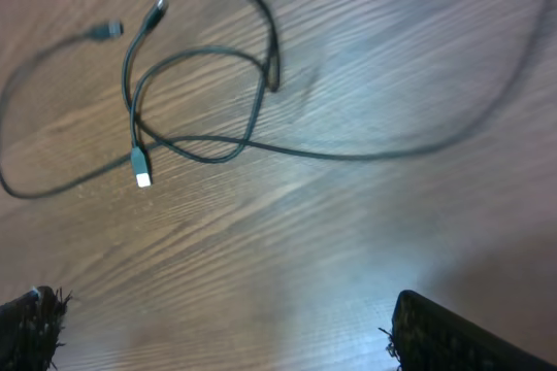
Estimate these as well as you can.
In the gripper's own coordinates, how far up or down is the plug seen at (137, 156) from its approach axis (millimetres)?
down by 47 mm
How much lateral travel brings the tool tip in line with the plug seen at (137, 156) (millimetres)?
left by 100 mm
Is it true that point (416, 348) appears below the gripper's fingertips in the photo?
yes
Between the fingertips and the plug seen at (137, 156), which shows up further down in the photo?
the fingertips
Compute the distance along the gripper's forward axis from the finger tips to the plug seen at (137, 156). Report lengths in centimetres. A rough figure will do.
26 cm
